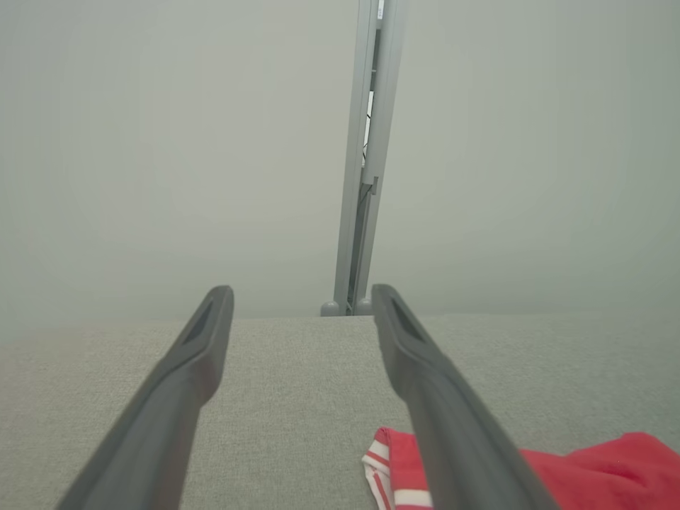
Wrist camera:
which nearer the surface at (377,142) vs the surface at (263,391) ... The surface at (263,391)
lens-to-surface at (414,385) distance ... 7.8 centimetres
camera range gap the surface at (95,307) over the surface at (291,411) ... 38.4 centimetres
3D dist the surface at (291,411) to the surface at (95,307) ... 60.7 centimetres
